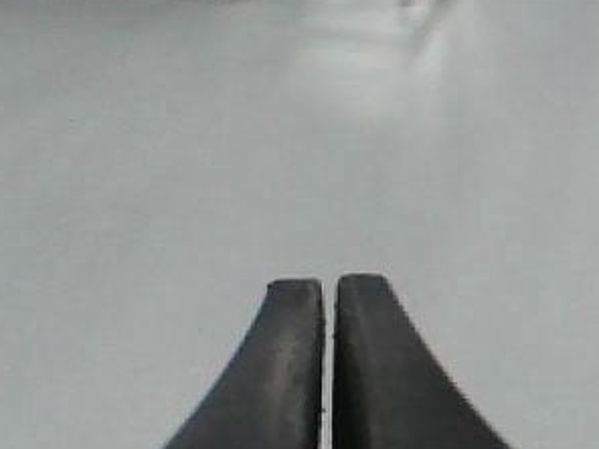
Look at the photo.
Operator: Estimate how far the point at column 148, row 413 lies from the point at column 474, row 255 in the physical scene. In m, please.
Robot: 0.63
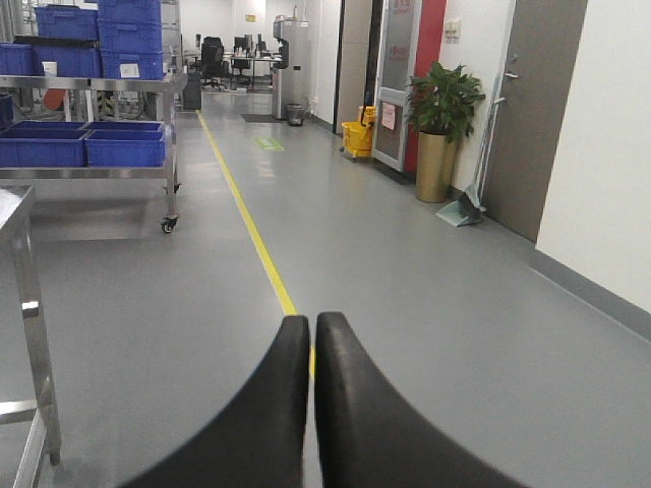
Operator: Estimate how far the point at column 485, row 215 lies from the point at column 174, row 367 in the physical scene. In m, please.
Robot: 2.53
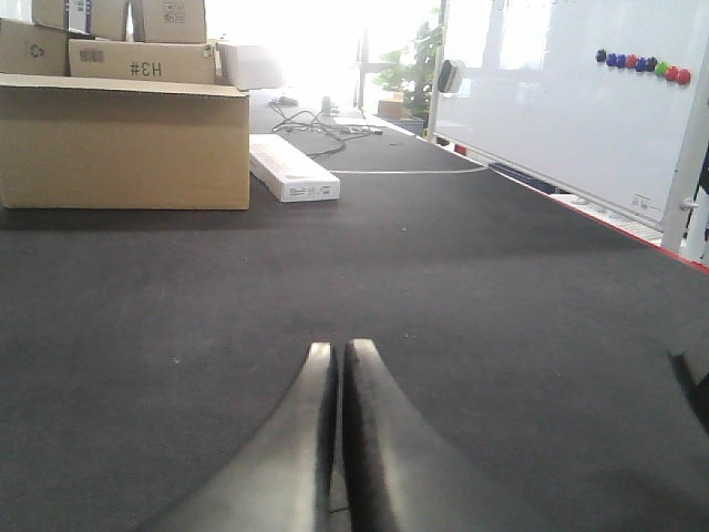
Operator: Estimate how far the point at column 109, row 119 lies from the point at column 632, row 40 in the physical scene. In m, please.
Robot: 1.08
